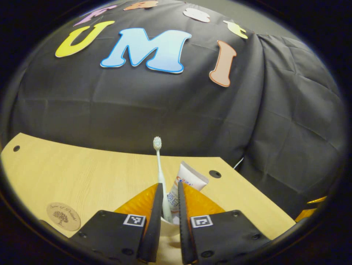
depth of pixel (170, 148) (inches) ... 23.3
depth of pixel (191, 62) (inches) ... 18.8
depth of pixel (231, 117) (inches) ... 25.4
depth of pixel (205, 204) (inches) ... 3.3
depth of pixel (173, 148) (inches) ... 23.5
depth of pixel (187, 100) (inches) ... 21.2
